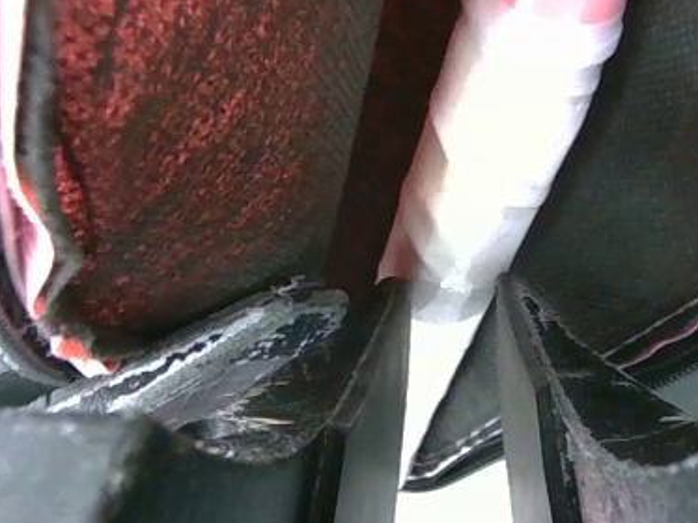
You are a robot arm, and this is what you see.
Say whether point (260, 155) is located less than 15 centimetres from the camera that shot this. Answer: yep
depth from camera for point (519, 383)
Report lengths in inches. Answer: about 4 inches
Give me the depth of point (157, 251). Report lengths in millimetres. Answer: about 90 millimetres
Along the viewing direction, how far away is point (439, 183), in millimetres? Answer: about 127 millimetres
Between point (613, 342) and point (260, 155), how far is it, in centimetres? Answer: about 10 centimetres
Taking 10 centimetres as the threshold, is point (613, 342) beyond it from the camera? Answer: yep
